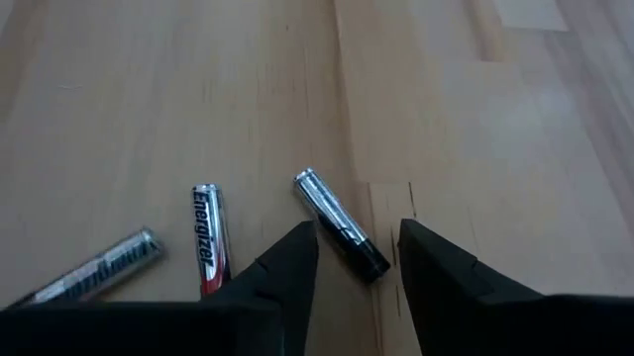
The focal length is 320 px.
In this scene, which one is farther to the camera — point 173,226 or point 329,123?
point 329,123

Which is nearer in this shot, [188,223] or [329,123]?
[188,223]

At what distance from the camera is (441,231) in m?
0.114

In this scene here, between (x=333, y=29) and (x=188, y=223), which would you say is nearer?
(x=188, y=223)

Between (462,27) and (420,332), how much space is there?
5.73 inches

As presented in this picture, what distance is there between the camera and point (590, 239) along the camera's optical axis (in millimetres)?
122

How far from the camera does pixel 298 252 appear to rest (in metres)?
0.081

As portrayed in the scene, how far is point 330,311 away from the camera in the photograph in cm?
9.8

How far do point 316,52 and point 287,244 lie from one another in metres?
0.090

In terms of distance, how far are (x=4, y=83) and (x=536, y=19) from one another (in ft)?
0.788

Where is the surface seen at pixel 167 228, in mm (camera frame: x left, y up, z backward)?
(48, -16, -102)

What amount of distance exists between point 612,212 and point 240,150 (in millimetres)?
148

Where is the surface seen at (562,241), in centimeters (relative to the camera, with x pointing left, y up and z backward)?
(-9.1, -2.4, -12.0)

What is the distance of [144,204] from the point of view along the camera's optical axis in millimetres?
103

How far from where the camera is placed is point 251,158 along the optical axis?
115mm

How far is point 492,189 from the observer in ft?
0.408

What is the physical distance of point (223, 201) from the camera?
0.107m

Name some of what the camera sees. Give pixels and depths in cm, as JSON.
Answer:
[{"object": "silver-and-black battery", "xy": [341, 222], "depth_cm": 10.3}]
